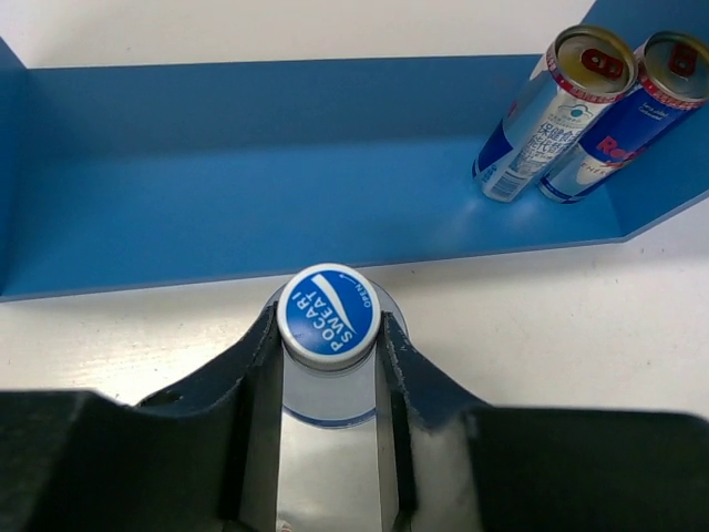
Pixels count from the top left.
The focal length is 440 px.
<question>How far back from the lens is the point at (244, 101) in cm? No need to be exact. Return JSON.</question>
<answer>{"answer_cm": 37}</answer>
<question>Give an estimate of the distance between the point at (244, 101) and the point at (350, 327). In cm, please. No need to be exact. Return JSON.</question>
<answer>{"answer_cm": 31}</answer>
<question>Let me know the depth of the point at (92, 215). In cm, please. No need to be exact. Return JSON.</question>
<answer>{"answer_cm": 33}</answer>
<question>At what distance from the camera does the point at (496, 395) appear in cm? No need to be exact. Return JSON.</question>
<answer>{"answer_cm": 33}</answer>
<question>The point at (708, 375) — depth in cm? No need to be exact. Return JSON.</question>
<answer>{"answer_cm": 35}</answer>
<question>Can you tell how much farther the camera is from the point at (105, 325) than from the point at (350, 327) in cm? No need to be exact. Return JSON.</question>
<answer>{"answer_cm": 19}</answer>
